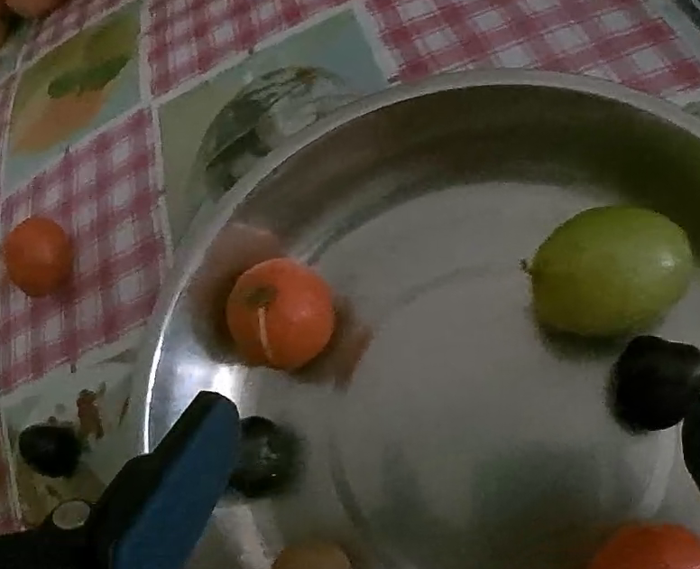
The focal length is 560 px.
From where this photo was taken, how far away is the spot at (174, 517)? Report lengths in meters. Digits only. 0.083
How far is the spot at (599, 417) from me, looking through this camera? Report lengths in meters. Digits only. 0.159
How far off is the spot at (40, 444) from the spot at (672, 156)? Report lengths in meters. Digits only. 0.265
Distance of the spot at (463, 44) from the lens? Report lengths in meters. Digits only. 0.224
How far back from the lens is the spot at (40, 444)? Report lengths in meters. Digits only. 0.200
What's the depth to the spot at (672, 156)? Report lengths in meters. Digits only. 0.155
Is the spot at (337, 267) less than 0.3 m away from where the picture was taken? yep
